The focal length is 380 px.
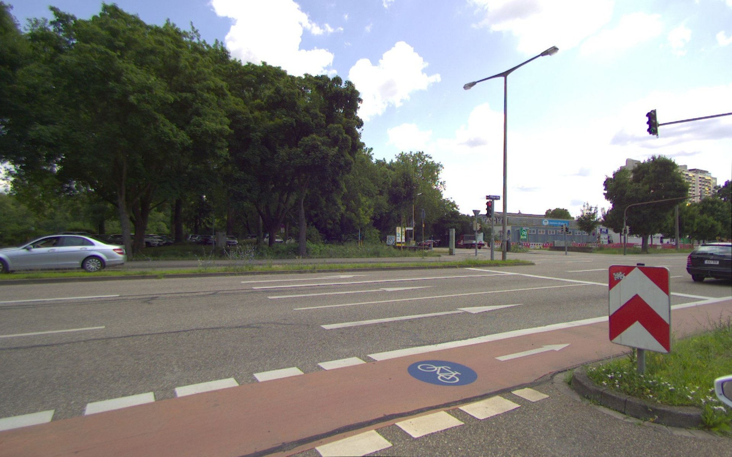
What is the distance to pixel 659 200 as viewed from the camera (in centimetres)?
4942

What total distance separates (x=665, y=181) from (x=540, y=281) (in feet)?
152

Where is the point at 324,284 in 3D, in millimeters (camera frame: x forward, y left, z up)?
(10362, 1229, -1405)

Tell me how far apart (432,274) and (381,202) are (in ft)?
164

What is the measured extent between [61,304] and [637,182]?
58317 millimetres

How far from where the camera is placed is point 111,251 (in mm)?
14602

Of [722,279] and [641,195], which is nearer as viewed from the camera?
[722,279]

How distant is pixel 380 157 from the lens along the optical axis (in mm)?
75053

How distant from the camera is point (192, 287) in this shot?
9.22m

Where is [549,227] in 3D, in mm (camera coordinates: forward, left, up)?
(76596, -36984, 825)

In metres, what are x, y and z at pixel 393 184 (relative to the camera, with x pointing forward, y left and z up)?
(30.08, -2.00, 3.59)

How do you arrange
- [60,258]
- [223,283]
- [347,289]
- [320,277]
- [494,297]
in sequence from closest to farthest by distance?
[494,297], [347,289], [223,283], [320,277], [60,258]

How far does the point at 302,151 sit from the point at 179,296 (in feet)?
50.0

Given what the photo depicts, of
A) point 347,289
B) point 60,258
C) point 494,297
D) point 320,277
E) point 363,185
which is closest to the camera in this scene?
point 494,297

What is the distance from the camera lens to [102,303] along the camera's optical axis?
7.30 metres

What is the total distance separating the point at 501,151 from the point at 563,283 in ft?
33.9

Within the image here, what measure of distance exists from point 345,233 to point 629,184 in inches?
1430

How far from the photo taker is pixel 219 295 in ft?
26.8

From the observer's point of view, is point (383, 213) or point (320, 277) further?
point (383, 213)

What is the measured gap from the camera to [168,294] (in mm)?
8158

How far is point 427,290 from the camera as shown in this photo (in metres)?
9.44

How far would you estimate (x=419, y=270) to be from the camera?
14414 millimetres
